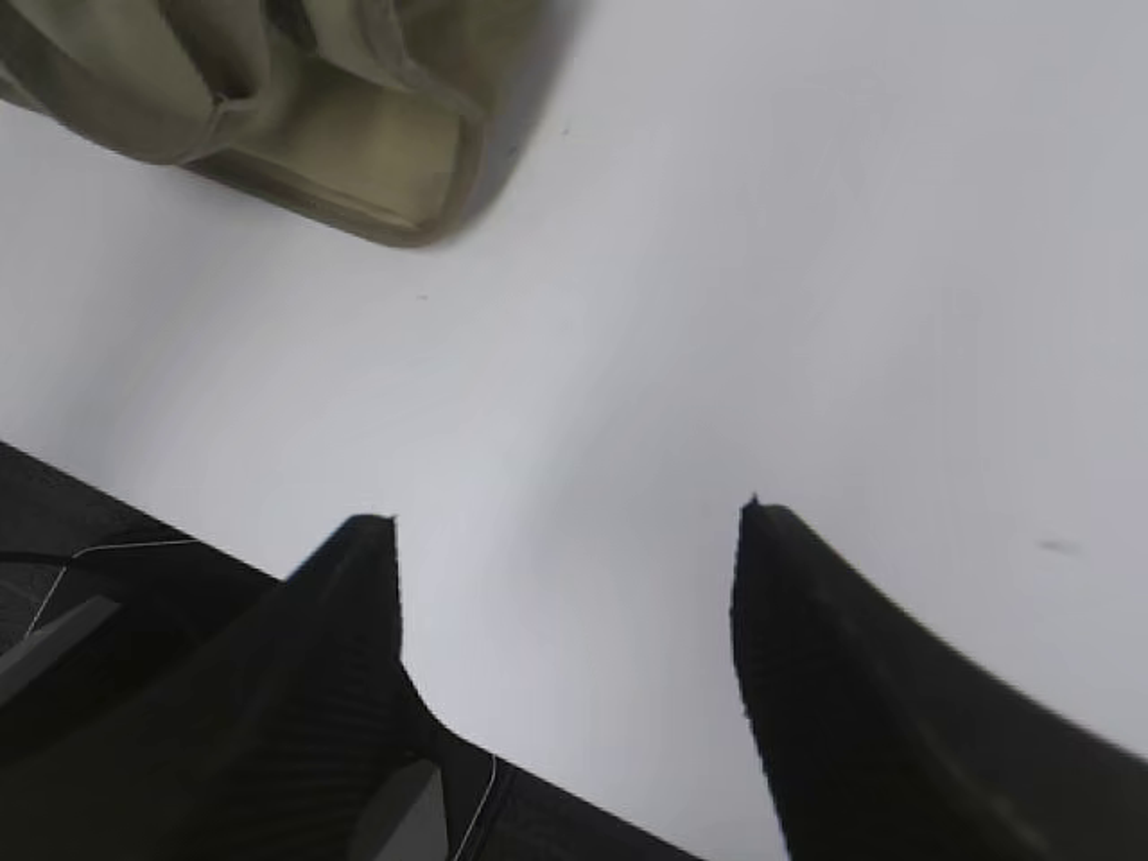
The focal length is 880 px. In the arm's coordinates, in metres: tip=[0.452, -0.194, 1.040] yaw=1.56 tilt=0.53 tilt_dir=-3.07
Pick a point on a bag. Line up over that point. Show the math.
Bag: pixel (336, 108)
Spot straight below the gripper: (587, 514)
Offset right in the picture ≈ -0.101 m
Offset up in the picture ≈ 0.166 m
Picture right, in the arm's axes = (cos(yaw), sin(yaw)) = (cos(1.56), sin(1.56)) = (0.011, 1.000)
Picture up, in the arm's axes = (-sin(yaw), cos(yaw)) = (-1.000, 0.011)
Move = offset right · picture right + offset up · picture up = -0.101 · (0.011, 1.000) + 0.166 · (-1.000, 0.011) = (-0.167, -0.099) m
New position = tip + move = (0.452, -0.194) + (-0.167, -0.099) = (0.285, -0.293) m
Length of the move = √((-0.167)² + (-0.099)²) = 0.194 m
Lined up already (within 0.02 m)? 0.194 ≥ 0.02, so no
